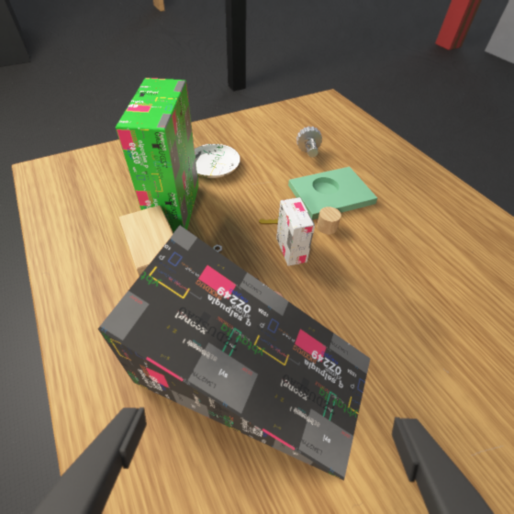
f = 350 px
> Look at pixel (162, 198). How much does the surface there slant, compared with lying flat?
about 90 degrees
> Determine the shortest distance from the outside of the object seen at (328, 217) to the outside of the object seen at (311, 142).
about 12.0 cm
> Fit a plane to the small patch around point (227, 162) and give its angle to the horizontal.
about 1 degree
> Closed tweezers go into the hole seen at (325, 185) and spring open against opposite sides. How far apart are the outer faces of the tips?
about 3.7 cm
